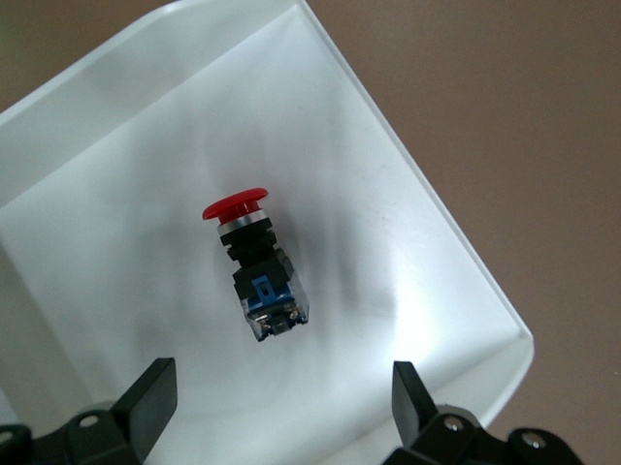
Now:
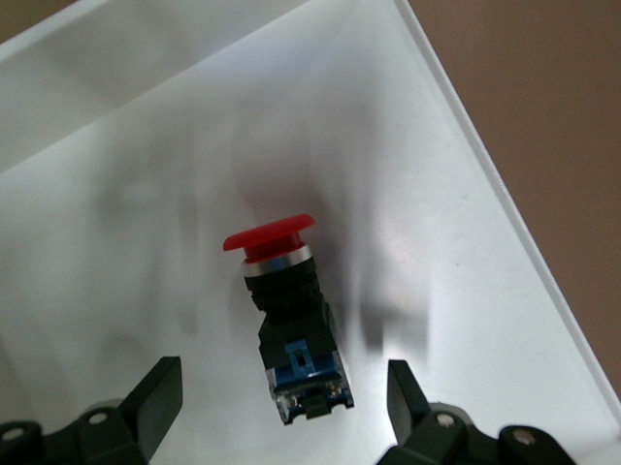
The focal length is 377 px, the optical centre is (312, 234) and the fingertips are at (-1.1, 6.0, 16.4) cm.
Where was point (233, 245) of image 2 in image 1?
[208, 213]
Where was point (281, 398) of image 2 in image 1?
[254, 321]
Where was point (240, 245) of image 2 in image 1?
[214, 214]
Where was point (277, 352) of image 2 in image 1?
[247, 286]
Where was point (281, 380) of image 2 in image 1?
[252, 307]
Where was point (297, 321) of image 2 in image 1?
[259, 263]
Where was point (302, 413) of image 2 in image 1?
[271, 333]
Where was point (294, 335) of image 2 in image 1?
[258, 273]
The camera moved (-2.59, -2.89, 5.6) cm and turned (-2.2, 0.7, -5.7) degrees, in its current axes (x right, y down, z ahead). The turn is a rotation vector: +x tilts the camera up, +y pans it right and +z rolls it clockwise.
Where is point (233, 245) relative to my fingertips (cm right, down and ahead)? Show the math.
Same point in image 1: (208, 213)
Lens distortion: small
Without the rotation = (208, 213) rotated by (2.2, -0.7, 5.7) degrees = (206, 188)
Shift in y = 188 - 245 = -57 px
Pixels from centre = 188 - 234 = -46 px
Depth = (focal length * move down - pixels from centre * move ahead) / shift = (377 * (-2.89) - (-46) * 5.6) / (-57) = (-1089.53 - (-257.6)) / (-57) = -831.93 / (-57) = 14.6 cm
Right of the camera = (x - centre x) * depth / focal length = (233 - 312) * 14.6 / 377 = -3.1 cm
Down from the camera = (y - centre y) * depth / focal length = (245 - 234) * 14.6 / 377 = 0.4 cm
Offset = (right, down, depth) - fingertips = (-3.1, 0.4, 14.6) - (-1.1, 6.0, 16.4) = (-2.0, -5.6, -1.8) cm
Would the fingertips close on that exact spot? no
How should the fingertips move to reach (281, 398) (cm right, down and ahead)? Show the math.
Same point in image 1: (254, 321)
Lens distortion: small
Without the rotation = (254, 321) rotated by (2.2, -0.7, 5.7) degrees = (242, 300)
Shift in y = 300 - 398 = -98 px
Pixels from centre = 300 - 234 = 66 px
Depth = (focal length * move down - pixels from centre * move ahead) / shift = (377 * (-2.89) - 66 * 5.6) / (-98) = (-1089.53 - 369.6) / (-98) = -1459.13 / (-98) = 14.9 cm
Right of the camera = (x - centre x) * depth / focal length = (281 - 312) * 14.9 / 377 = -1.2 cm
Down from the camera = (y - centre y) * depth / focal length = (398 - 234) * 14.9 / 377 = 6.5 cm
Offset = (right, down, depth) - fingertips = (-1.2, 6.5, 14.9) - (-1.1, 6.0, 16.4) = (-0.1, 0.5, -1.5) cm
Would the fingertips close on that exact spot? yes
